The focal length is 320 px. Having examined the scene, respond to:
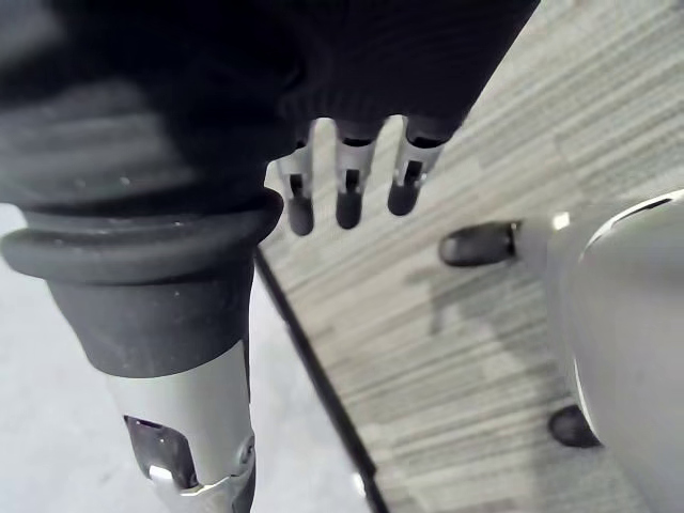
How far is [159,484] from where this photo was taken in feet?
0.236

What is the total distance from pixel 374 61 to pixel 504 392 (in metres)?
0.592

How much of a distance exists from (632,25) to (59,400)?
84.0 cm

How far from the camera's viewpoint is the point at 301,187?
5.87 inches

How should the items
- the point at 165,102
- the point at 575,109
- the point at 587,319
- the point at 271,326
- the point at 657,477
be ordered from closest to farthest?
1. the point at 165,102
2. the point at 657,477
3. the point at 587,319
4. the point at 575,109
5. the point at 271,326

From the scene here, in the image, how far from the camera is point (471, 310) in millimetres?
540

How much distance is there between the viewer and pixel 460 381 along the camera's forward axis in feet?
1.826

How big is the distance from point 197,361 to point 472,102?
100 mm

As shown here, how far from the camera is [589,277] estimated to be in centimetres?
17.5

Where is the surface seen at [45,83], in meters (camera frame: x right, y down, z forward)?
(-0.033, -0.022, 0.036)

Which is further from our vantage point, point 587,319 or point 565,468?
point 565,468

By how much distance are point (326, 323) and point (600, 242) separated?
523 millimetres

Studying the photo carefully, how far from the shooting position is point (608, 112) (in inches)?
17.49

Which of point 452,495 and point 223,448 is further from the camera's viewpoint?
point 452,495

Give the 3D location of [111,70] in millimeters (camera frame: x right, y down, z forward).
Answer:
(-26, -24, 38)

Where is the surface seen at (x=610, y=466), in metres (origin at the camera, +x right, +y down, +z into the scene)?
(0.423, 0.300, 0.472)

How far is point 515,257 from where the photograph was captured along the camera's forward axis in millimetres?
502

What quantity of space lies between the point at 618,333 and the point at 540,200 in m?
0.414

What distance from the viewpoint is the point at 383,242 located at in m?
0.595

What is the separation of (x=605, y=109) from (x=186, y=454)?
623mm

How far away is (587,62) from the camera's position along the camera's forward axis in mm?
448

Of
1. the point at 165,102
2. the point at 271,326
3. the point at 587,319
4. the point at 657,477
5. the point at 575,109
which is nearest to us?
the point at 165,102
